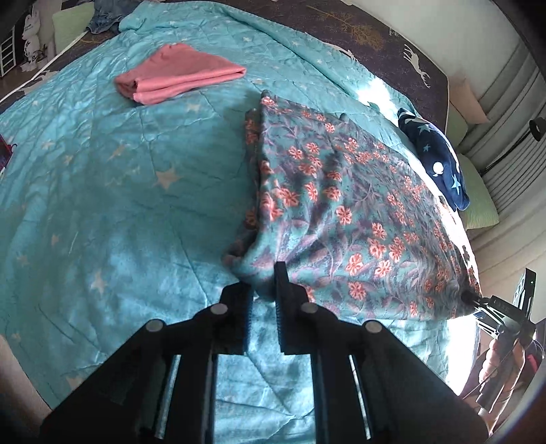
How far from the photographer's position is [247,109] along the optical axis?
0.794ft

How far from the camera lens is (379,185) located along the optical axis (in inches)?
9.54

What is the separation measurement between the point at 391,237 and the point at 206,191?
18.8 cm

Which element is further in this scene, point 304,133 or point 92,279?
point 304,133

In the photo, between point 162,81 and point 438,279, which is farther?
point 162,81

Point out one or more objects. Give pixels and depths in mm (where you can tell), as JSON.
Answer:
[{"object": "folded pink garment", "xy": [177, 73]}, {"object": "turquoise star quilt", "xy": [119, 191], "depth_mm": 155}, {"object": "phone", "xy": [3, 154]}, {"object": "teal floral cloth", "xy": [341, 212], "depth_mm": 182}]

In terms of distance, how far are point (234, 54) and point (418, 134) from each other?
537 mm

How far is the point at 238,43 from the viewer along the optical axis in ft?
1.769

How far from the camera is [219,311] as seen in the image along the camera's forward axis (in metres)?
0.077

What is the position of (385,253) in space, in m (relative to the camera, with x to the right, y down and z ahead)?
(0.115, 0.036, 0.174)

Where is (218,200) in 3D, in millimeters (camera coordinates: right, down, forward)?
(-36, -13, 163)

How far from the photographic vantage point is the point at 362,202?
0.672ft

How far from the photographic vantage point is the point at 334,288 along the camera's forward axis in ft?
0.482

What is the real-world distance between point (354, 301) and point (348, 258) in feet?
0.117

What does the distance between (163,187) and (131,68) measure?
0.447 metres

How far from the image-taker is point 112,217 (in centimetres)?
14.0

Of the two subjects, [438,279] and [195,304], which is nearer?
[195,304]

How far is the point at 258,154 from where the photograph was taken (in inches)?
7.17
